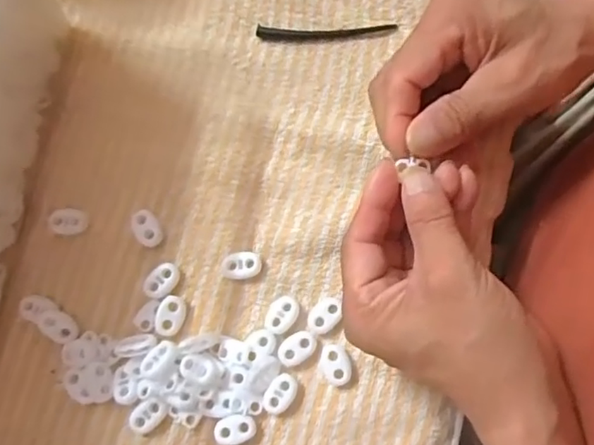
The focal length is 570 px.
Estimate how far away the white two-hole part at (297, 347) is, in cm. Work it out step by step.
Endpoints: (279, 361), (315, 335)
Physical size ≈ 2.4 cm
Size in pixels = √((315 - 279)² + (361 - 335)²) = 44 px
Depth = focal length · physical size / size in pixels = 570 · 2.4 / 44 = 31.1 cm
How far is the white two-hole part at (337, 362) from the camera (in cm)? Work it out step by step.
Endpoints: (335, 344), (335, 386)
Physical size ≈ 2.4 cm
Size in pixels = 386 - 344 = 42 px
Depth = focal length · physical size / size in pixels = 570 · 2.4 / 42 = 32.6 cm
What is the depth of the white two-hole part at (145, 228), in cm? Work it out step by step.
Endpoints: (136, 211), (157, 246)
Physical size ≈ 2.3 cm
Size in pixels = √((157 - 136)² + (246 - 211)²) = 41 px
Depth = focal length · physical size / size in pixels = 570 · 2.3 / 41 = 32.0 cm
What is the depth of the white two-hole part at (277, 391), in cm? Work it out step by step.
Endpoints: (292, 375), (269, 414)
Physical size ≈ 2.5 cm
Size in pixels = √((292 - 269)² + (414 - 375)²) = 45 px
Depth = focal length · physical size / size in pixels = 570 · 2.5 / 45 = 31.7 cm
